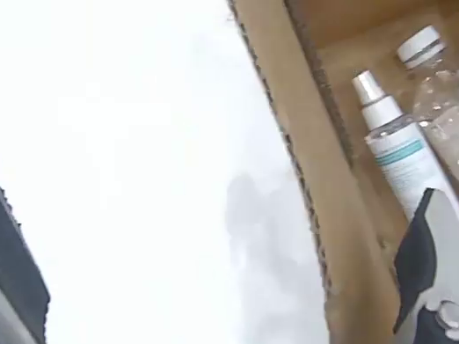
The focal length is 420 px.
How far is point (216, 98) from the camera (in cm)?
35.9
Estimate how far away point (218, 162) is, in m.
0.356
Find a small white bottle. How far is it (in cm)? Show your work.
Pixel: (397, 142)
Edge pixels: (379, 166), (425, 141)
Apparent size = sqrt((425 - 379)**2 + (166 - 141)**2) = 52 px
True size ~ 3.8 cm
Depth = focal length * true size / apparent size = 420 * 3.8 / 52 = 30.7 cm
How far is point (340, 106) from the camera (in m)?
0.331
